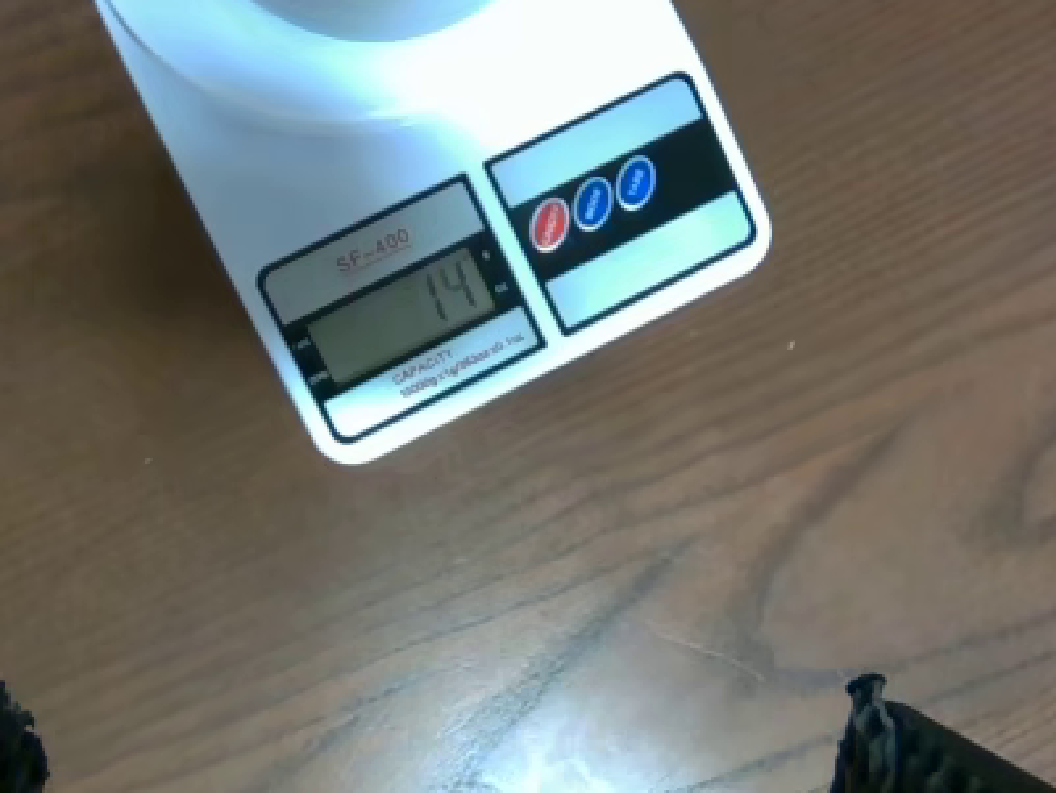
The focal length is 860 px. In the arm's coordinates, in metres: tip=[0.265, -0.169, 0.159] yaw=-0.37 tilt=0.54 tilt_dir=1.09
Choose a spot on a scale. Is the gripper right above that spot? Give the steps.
Scale: at (451, 140)
Spot straight below the gripper: (405, 599)
Error right in the picture ≈ 0.011 m
Error up in the picture ≈ 0.133 m
Picture right, in the arm's axes = (cos(yaw), sin(yaw)) = (cos(-0.37), sin(-0.37)) = (0.932, -0.362)
Picture up, in the arm's axes = (-sin(yaw), cos(yaw)) = (0.362, 0.932)
Move = error right × picture right + error up × picture up = 0.011 × (0.932, -0.362) + 0.133 × (0.362, 0.932) = (0.058, 0.120) m
Target = tip + move = (0.265, -0.169) + (0.058, 0.120) = (0.323, -0.049) m
Distance to move = √(0.058² + 0.120²) = 0.133 m
Lined up (within 0.02 m)? 0.133 ≥ 0.02, so no
